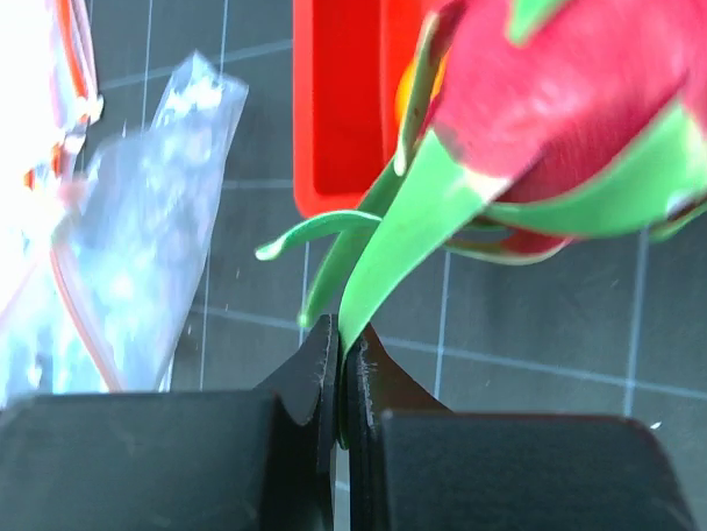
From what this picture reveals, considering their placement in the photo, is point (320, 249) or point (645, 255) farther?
point (320, 249)

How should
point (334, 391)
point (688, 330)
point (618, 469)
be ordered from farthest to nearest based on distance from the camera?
point (688, 330), point (334, 391), point (618, 469)

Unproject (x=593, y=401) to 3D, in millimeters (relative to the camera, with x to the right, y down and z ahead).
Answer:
(130, 73, 244)

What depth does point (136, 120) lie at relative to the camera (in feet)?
1.47

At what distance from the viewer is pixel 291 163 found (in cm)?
35.0

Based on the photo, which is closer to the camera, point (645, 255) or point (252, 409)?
point (252, 409)

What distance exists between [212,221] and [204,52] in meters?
0.15

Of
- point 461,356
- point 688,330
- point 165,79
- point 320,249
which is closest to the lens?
point 688,330

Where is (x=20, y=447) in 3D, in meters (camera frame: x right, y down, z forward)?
(-0.023, 0.013, 0.031)

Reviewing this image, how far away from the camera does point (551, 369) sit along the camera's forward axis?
0.838ft

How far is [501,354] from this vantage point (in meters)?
0.27

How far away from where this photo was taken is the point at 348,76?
0.896 ft

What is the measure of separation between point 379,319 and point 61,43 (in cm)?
48.0

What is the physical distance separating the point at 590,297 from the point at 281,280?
21.3cm

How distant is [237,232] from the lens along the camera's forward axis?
1.238ft

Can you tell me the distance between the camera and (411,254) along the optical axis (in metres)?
0.11

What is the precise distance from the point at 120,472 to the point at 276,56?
0.38 metres

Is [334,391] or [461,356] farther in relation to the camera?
[461,356]

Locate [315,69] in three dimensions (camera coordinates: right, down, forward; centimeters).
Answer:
(-2.1, -10.7, 24.9)

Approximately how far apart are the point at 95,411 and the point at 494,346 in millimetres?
263

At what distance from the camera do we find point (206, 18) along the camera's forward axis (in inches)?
15.73

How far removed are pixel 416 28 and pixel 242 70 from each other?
15.7 cm

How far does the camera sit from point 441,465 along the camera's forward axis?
3.1cm
